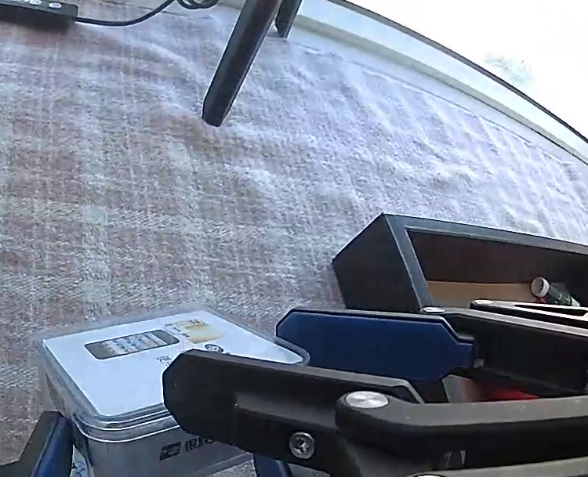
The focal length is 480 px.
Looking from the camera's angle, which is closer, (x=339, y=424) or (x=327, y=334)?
(x=339, y=424)

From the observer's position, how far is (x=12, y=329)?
0.519 ft

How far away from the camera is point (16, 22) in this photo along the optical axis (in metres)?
0.248

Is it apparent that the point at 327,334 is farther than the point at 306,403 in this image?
Yes

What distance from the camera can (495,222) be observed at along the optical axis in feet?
1.300

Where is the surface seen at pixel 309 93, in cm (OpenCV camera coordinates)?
(1.5, -10.6, 34.6)

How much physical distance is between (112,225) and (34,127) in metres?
0.070

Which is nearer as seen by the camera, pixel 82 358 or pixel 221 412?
pixel 221 412

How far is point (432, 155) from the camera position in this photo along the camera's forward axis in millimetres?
394

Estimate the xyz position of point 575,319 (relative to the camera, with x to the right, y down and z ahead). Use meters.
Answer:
(0.084, 0.020, 0.122)

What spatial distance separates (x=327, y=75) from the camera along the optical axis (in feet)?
1.231

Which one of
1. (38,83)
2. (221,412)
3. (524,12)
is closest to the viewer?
(221,412)

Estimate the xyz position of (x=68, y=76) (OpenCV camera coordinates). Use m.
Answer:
(-0.122, -0.096, 0.241)

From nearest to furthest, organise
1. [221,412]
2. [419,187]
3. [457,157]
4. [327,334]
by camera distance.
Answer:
[221,412], [327,334], [419,187], [457,157]

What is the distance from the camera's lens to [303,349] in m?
0.140

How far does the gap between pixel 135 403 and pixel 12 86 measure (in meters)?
0.205

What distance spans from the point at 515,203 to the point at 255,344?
0.389 m

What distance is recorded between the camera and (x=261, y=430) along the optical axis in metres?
0.078

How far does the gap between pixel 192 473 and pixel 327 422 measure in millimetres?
54

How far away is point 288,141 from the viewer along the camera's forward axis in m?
0.300

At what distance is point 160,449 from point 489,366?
91 millimetres

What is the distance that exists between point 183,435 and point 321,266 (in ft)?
0.532

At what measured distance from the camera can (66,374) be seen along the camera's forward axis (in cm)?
11.0
